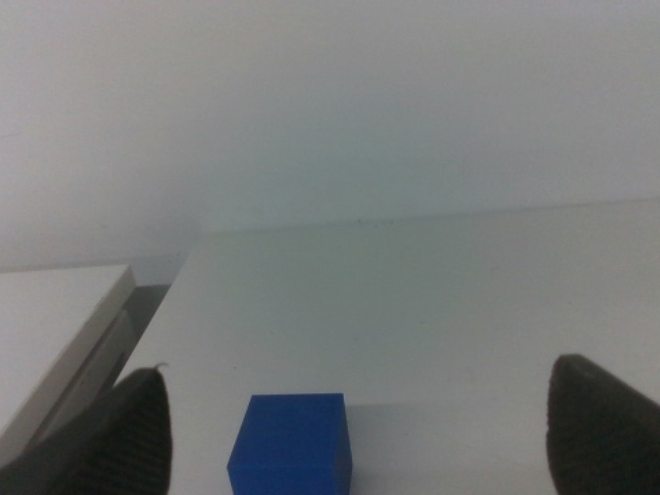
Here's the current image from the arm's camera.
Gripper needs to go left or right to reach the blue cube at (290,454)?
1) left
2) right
1)
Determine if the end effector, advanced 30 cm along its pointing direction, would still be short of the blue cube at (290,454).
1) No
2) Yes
1)
